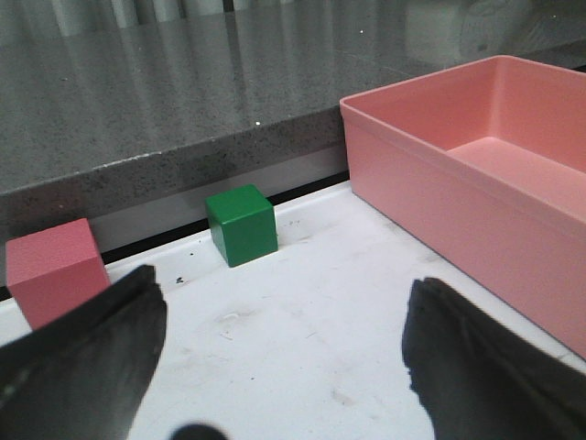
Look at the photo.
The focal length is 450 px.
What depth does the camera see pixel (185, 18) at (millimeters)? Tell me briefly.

About 949 mm.

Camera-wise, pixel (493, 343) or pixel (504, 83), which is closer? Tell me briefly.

Closer: pixel (493, 343)

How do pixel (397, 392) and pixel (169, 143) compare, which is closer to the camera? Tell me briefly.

Closer: pixel (397, 392)

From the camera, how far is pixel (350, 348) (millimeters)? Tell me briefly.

Roughly 317 mm.

